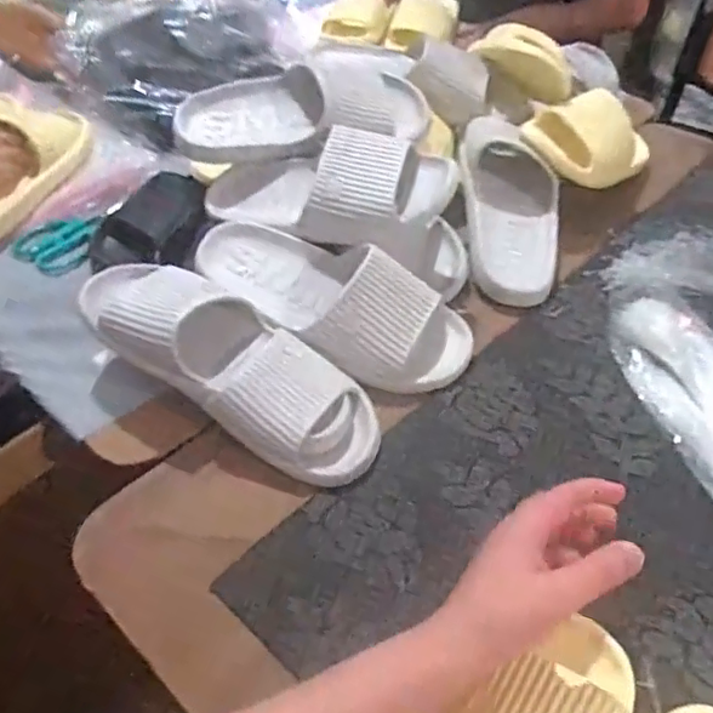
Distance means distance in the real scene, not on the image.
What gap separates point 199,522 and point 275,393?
117 mm

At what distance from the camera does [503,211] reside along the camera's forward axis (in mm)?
776

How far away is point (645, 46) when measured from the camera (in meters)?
2.46

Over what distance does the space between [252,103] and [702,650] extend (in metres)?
0.66

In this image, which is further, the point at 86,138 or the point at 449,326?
the point at 86,138

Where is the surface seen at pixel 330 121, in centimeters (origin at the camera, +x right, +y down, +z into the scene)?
(-2.6, -23.2, 68.7)

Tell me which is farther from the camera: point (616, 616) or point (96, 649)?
point (96, 649)

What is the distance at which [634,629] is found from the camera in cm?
49.3

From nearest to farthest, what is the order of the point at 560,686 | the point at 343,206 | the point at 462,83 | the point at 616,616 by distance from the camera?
the point at 560,686 → the point at 616,616 → the point at 343,206 → the point at 462,83

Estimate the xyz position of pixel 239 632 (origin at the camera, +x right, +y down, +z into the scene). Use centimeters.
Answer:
(-8.3, 19.5, 49.3)

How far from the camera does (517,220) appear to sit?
770 millimetres

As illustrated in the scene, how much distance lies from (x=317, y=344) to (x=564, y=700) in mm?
342

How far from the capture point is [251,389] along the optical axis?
1.854 ft

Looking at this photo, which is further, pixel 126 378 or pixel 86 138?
pixel 86 138

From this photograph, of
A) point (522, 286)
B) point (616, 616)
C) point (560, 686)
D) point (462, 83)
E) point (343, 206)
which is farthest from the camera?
point (462, 83)

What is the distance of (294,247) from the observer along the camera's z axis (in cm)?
67.2

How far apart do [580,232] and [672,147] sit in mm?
240

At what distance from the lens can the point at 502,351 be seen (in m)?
0.68

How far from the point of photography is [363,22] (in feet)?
3.60

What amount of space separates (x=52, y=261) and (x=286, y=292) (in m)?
0.29

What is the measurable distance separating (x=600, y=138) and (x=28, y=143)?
2.140 ft

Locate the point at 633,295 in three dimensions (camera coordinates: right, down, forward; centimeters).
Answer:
(28.9, -6.4, 72.4)

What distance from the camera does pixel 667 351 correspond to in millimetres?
654
